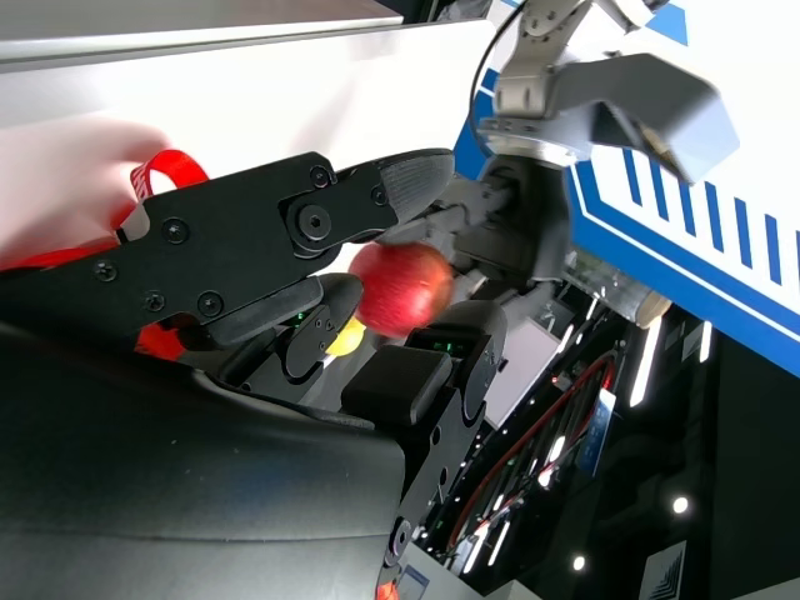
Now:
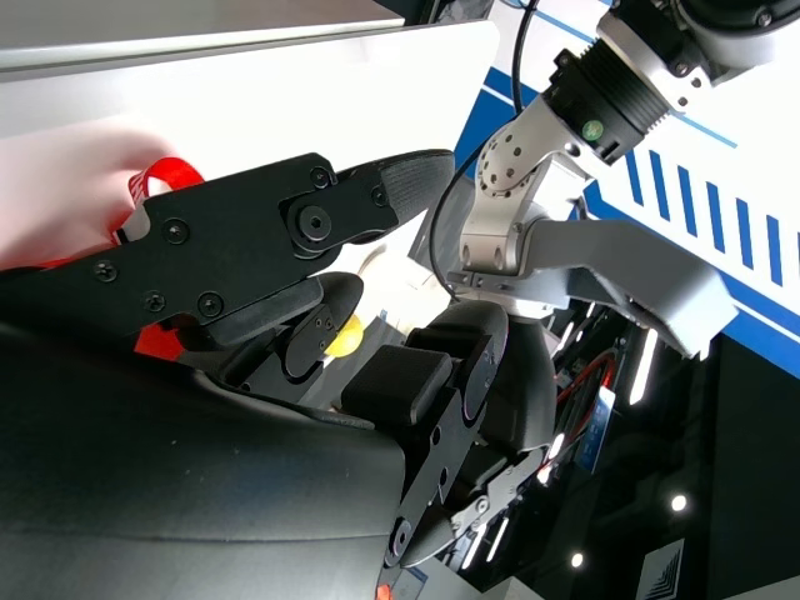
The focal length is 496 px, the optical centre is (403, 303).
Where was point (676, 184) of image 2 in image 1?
[675, 186]
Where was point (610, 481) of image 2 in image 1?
[611, 484]
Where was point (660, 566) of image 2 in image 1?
[662, 569]
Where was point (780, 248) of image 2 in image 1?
[779, 246]
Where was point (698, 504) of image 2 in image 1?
[699, 506]
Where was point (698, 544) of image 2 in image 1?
[700, 546]
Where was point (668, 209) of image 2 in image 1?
[666, 209]
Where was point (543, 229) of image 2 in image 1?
moved
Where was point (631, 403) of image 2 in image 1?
[632, 405]
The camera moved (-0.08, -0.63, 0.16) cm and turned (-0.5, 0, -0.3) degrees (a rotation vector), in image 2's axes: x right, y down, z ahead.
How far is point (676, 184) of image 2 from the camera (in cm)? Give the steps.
Match in image 1: (675, 186)
Lens distortion: small
With the camera's turn undone = (675, 186) rotated by (0.5, 0, 0.3) degrees = (676, 183)
Shift in y = 183 - 184 = -1 px, too small to triangulate
Depth by eye ~ 95.5 cm
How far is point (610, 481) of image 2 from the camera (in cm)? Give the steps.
Match in image 1: (611, 484)
Lens distortion: small
With the camera's turn undone = (611, 484) rotated by (0.5, 0, 0.3) degrees = (609, 480)
Shift in x = 609 - 610 = -1 px, too small to triangulate
Depth by eye ~ 353.8 cm
